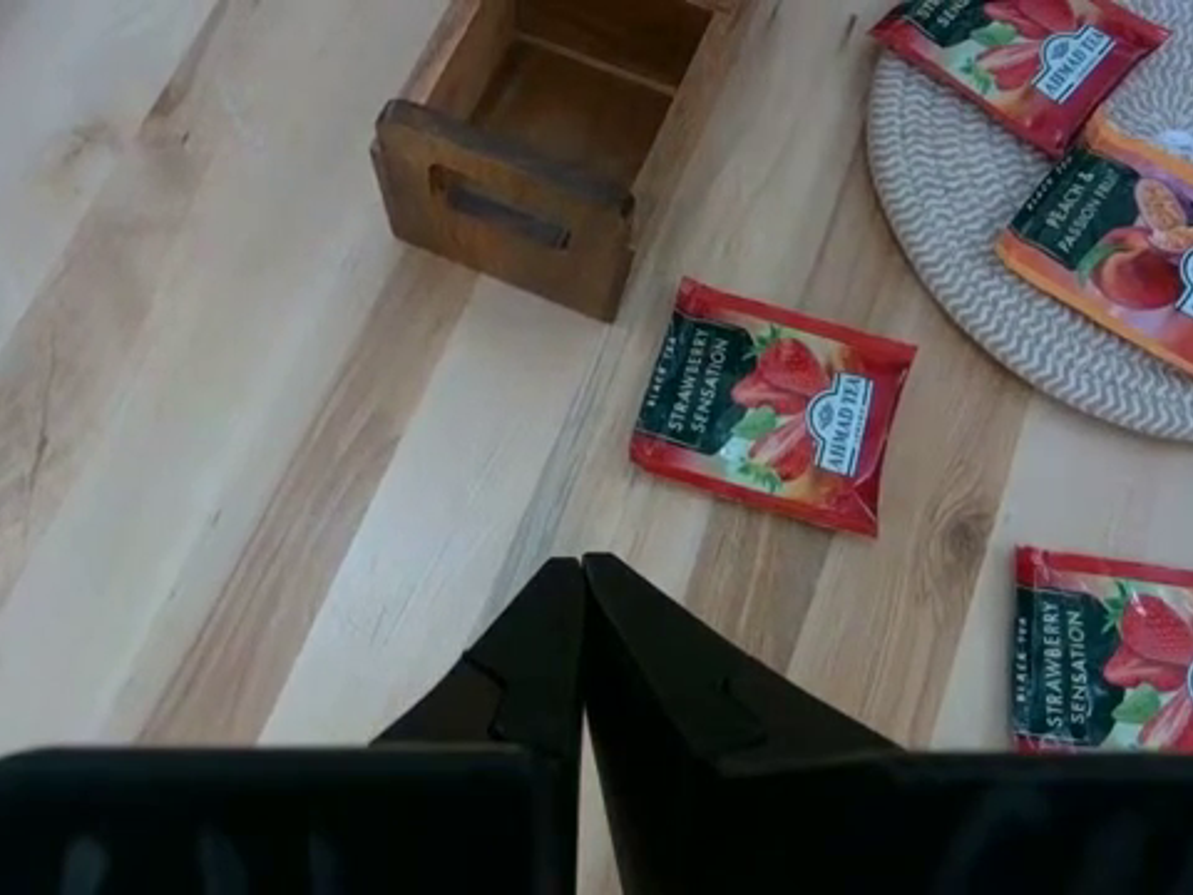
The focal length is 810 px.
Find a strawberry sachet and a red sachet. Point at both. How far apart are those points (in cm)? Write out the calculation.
Strawberry sachet: at (774, 389), depth ≈ 24.5 cm
Red sachet: at (1035, 58), depth ≈ 26.2 cm
Gap in the image plane ≈ 14.4 cm
Depth gap = 26.2 - 24.5 = 1.7 cm
Total distance = sqrt(gap in the image plane^2 + depth gap^2) = sqrt(14.4^2 + 1.7^2) = 14.5 cm
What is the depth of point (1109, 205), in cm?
25.0
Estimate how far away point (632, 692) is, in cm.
7.5
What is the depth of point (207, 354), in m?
0.256
